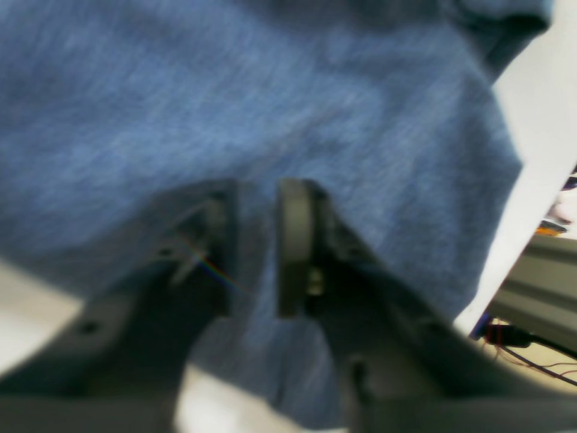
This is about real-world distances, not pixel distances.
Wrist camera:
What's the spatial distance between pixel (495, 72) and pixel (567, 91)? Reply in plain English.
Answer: That's roughly 5.4 cm.
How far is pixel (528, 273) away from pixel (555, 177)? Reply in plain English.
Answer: Around 7.2 cm, point to point.
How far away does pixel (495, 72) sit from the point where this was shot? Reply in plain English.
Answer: Roughly 18.2 cm.
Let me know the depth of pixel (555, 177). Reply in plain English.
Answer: Its depth is about 20.1 cm.
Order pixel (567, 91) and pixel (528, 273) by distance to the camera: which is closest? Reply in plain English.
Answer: pixel (567, 91)
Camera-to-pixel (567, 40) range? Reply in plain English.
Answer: It's roughly 19.6 cm from the lens.
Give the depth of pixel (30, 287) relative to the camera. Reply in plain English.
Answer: About 11.9 cm.
